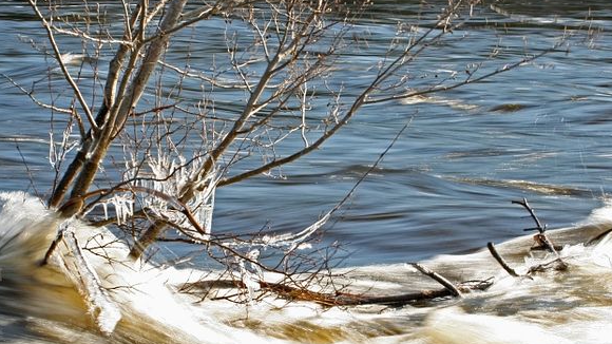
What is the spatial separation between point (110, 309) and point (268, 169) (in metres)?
1.45

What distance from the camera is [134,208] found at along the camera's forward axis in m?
14.9

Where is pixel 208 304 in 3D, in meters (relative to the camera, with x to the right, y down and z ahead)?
(-0.56, 0.76, 13.91)

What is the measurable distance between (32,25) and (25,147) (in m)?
38.9

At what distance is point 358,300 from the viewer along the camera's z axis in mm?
14498

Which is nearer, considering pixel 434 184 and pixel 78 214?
pixel 78 214

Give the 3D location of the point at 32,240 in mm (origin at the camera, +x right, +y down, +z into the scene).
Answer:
(-1530, 380, 13512)

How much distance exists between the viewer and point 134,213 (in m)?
13.9

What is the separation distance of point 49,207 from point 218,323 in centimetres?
120

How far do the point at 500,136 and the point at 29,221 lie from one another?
1839 cm

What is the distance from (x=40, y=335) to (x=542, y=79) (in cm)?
3272

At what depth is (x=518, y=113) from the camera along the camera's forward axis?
36161 mm

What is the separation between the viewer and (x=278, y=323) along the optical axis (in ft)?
44.4

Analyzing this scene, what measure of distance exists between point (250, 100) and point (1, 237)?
5.59ft

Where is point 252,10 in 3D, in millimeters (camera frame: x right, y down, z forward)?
(-288, -875, 13073)

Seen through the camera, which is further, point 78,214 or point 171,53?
point 171,53

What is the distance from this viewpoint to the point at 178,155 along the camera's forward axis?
540 inches

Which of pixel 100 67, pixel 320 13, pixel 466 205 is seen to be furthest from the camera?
pixel 100 67

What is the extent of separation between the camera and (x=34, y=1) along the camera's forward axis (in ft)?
42.4

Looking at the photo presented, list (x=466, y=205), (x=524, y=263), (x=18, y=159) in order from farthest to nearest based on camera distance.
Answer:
(x=18, y=159) → (x=466, y=205) → (x=524, y=263)

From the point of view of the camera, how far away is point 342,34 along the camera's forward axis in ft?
45.2

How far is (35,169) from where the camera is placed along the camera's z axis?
2489cm

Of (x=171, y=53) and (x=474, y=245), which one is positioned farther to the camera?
(x=171, y=53)
